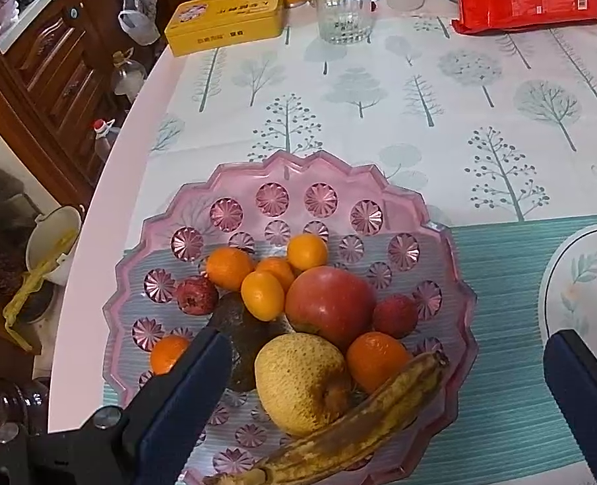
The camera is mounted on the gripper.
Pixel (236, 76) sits 52.2 centimetres from the camera.
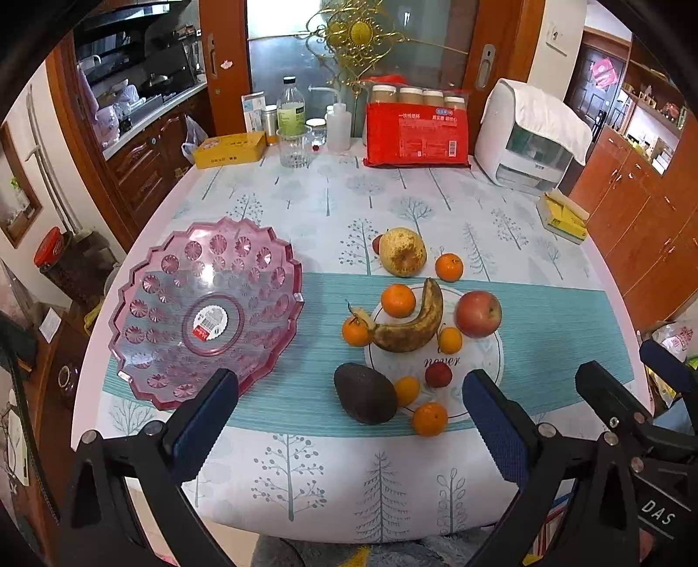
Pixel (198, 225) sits 35.2 centimetres from the camera.
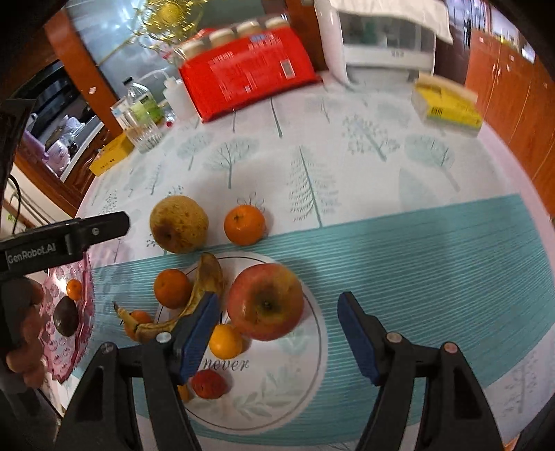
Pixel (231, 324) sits 18.4 centimetres from the camera.
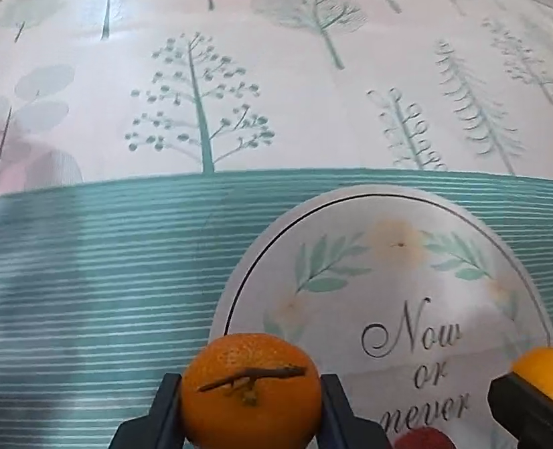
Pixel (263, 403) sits 9.1 centimetres from the camera.
